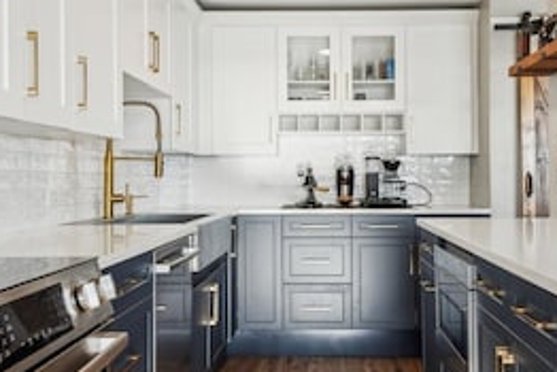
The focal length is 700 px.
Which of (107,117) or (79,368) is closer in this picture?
(79,368)

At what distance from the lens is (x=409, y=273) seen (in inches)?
165

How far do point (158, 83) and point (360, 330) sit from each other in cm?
191

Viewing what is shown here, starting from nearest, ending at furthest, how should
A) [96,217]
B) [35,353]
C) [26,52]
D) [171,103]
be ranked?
1. [35,353]
2. [26,52]
3. [96,217]
4. [171,103]

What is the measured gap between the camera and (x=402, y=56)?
4570 millimetres

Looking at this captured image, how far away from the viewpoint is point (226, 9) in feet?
15.6

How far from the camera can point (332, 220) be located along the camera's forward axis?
4.23 metres

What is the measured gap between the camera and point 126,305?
196 cm

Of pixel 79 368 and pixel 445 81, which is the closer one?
pixel 79 368

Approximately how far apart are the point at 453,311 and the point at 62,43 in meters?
1.58

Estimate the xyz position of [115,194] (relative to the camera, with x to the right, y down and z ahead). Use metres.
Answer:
(-0.80, 0.04, 3.52)

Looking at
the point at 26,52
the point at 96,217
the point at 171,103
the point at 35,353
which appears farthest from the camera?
the point at 171,103

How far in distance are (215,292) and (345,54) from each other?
79.0 inches

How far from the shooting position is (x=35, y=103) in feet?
6.70

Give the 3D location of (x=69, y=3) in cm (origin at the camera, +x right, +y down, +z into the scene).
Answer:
(-68, -60, 231)

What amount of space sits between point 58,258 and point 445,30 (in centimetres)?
352

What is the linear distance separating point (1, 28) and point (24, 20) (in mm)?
153

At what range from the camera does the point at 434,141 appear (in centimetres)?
458

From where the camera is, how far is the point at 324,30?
4.62m

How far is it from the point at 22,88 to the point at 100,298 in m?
0.73

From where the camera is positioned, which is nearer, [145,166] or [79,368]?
[79,368]

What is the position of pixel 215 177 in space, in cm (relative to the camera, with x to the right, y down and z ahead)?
(-44, -6, 502)

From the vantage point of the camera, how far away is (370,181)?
4.70 meters
